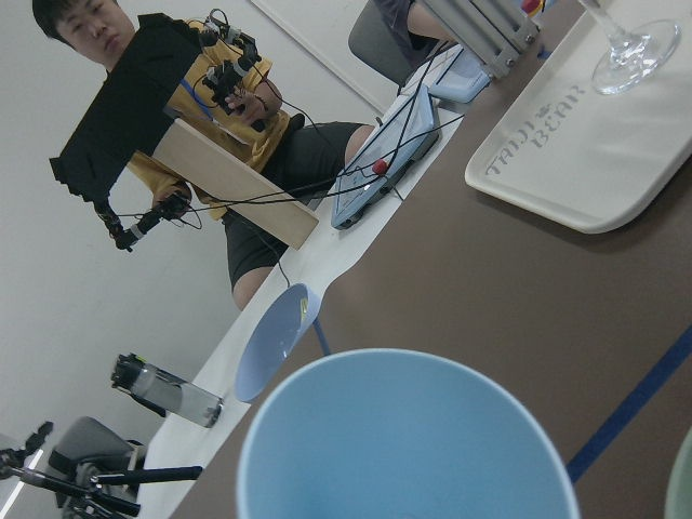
- the point at (266,302) depth beyond the point at (143,22) (centimetres): 21
- the point at (70,277) depth beyond the point at (199,159) (centimetres): 122
- the point at (288,240) depth beyond the point at (575,271) (centimetres): 88
- camera-to-point at (668,188) distance (centimetres): 31
- the point at (288,240) / the point at (575,271) distance (centimetres): 93
- Euclidean distance the point at (668,188) to the point at (266,302) (centimetres): 100
- the point at (199,159) ↔ the point at (70,277) distance (centimetres): 158
